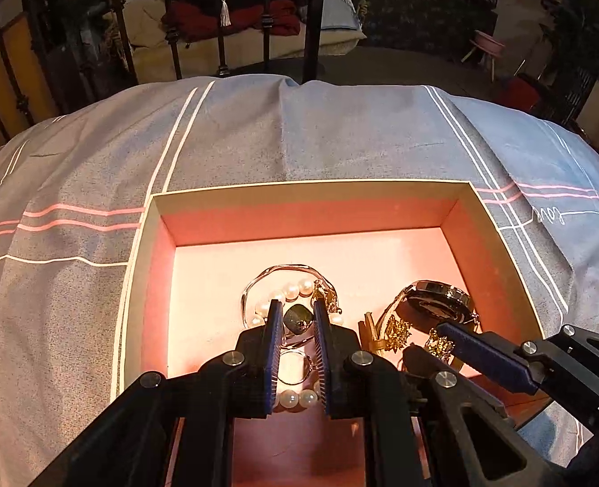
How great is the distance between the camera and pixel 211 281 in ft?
0.517

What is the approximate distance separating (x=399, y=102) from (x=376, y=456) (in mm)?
339

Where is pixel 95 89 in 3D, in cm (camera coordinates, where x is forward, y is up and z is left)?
(46.0, 38.2, 51.6)

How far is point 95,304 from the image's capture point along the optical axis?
13.6 cm

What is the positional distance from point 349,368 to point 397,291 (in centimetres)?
9.8

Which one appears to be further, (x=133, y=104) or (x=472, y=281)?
(x=133, y=104)

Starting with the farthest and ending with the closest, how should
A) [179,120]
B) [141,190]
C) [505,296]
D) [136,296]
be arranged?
[179,120] > [141,190] > [505,296] > [136,296]

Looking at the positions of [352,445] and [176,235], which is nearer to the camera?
[352,445]

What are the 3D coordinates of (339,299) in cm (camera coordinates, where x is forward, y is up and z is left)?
(15.7, -3.3, -2.3)

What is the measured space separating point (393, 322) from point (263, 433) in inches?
3.55

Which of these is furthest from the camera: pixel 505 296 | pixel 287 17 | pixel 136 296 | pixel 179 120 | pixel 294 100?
pixel 287 17

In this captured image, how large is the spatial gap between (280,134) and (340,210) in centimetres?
10.6

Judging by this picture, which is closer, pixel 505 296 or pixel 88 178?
pixel 505 296

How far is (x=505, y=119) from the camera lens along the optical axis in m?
0.304

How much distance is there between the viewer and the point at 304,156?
217 mm

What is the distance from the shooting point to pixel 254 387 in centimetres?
7.1

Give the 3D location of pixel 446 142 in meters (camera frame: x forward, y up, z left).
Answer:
(0.249, 0.107, -0.157)

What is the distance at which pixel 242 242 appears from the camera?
173 millimetres

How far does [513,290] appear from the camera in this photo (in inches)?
4.72

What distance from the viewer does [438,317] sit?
0.142 m

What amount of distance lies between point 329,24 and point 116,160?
118.6 centimetres

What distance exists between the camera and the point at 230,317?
0.147 metres

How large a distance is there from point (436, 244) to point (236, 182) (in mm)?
156
